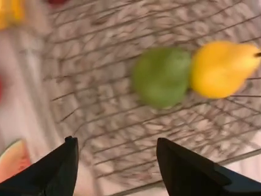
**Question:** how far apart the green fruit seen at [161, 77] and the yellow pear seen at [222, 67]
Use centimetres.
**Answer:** 7.6 cm

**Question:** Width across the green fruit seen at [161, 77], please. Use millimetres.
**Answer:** 74 mm

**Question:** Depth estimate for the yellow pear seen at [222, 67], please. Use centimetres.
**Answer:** 23.4 cm

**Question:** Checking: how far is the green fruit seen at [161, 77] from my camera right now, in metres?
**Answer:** 0.228 m

